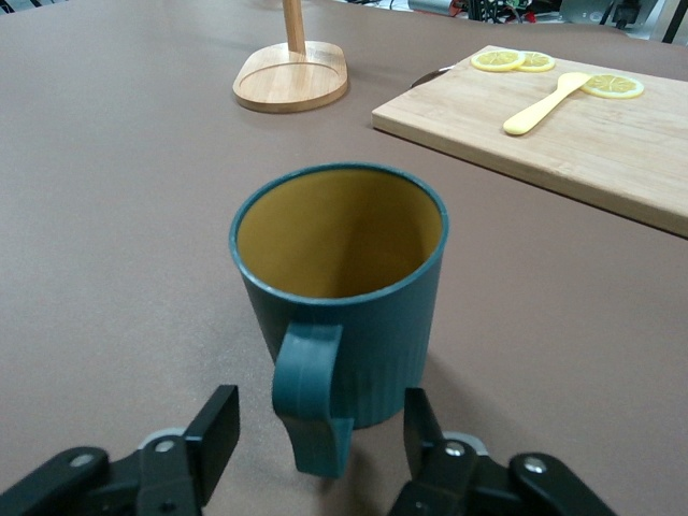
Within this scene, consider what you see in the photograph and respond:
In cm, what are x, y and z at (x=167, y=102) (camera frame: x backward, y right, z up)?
(-49.7, -21.6, 19.2)

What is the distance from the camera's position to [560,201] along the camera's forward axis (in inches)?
12.43

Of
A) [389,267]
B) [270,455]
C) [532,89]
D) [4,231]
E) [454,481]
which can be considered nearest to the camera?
[454,481]

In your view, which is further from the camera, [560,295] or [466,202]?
[466,202]

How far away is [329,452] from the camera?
5.79 inches

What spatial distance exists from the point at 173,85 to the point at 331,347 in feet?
1.74

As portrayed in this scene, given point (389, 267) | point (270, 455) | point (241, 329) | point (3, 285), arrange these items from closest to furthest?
point (270, 455)
point (389, 267)
point (241, 329)
point (3, 285)

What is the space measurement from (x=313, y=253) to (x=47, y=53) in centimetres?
74.2

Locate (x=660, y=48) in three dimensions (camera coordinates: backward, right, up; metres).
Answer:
(-0.490, 0.370, 0.253)

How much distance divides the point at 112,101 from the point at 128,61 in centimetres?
15.9

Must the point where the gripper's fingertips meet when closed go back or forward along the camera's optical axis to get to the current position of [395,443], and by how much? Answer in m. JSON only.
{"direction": "forward", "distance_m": 0.028}

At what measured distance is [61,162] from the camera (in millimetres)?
405

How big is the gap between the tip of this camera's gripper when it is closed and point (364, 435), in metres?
0.04

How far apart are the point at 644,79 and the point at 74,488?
0.56m

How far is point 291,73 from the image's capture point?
51.3 cm

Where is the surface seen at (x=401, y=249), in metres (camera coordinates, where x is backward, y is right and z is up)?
(-0.203, 0.026, 0.006)

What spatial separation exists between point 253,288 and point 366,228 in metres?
0.08

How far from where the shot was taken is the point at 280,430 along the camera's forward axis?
200mm

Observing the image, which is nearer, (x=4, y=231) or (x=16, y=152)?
(x=4, y=231)

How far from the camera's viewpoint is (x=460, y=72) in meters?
0.47

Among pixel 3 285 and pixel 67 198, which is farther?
pixel 67 198

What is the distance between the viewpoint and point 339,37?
0.65m

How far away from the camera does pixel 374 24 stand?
687mm

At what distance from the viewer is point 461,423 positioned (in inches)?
7.77

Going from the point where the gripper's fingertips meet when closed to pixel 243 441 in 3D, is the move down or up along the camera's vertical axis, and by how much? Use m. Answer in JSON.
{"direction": "down", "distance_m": 0.023}

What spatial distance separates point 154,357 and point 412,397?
0.516 feet

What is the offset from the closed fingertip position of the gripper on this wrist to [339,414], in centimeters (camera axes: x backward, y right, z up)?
(-1.5, 0.7, -0.3)
